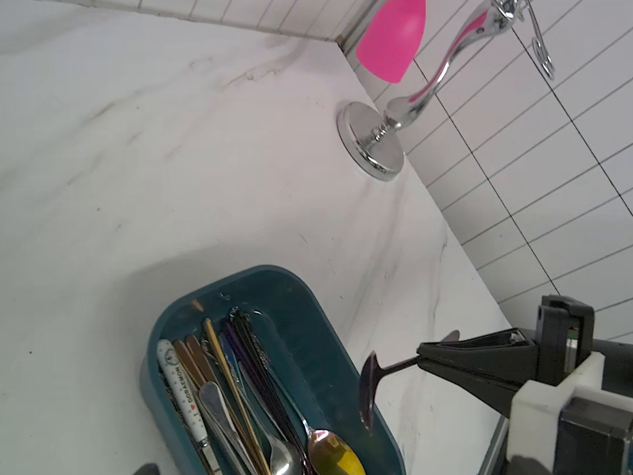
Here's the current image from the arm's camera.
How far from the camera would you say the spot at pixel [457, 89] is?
72.6 cm
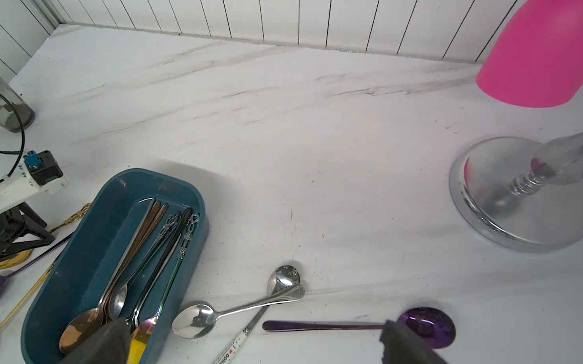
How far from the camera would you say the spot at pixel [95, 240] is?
33.8 cm
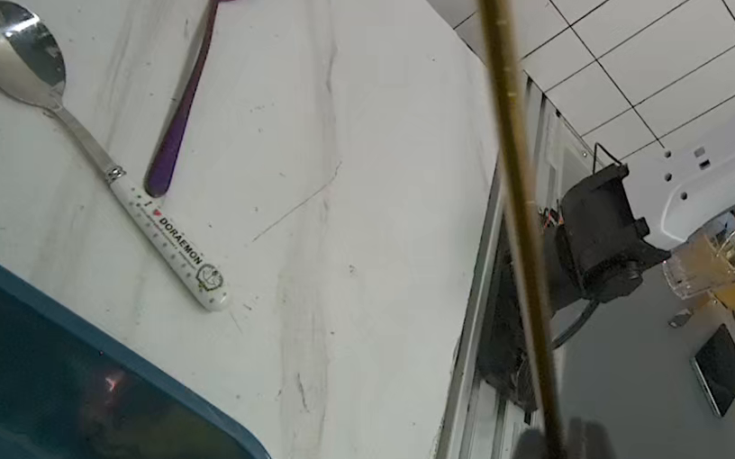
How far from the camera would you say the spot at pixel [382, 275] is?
46.1 cm
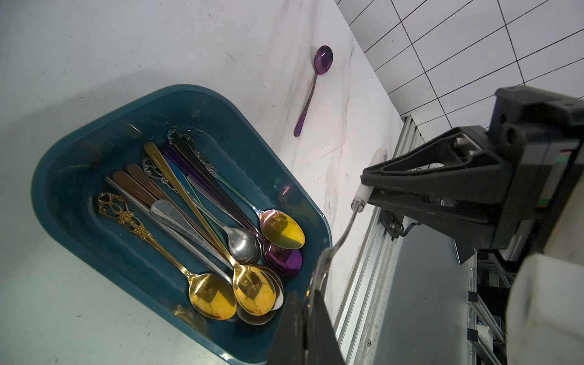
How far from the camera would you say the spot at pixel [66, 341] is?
15.9 cm
